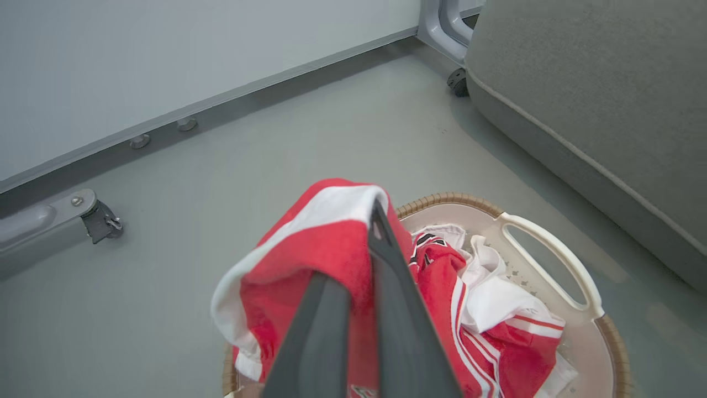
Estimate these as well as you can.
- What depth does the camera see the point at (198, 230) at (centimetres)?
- Around 46.2 centimetres.
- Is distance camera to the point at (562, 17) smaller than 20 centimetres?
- No.
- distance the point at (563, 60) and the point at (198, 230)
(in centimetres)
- Around 60.0 centimetres.
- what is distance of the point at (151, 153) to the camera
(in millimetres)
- Around 555 millimetres.
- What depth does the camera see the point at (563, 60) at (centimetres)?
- Around 33.5 centimetres.
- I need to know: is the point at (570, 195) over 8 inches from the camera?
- Yes.
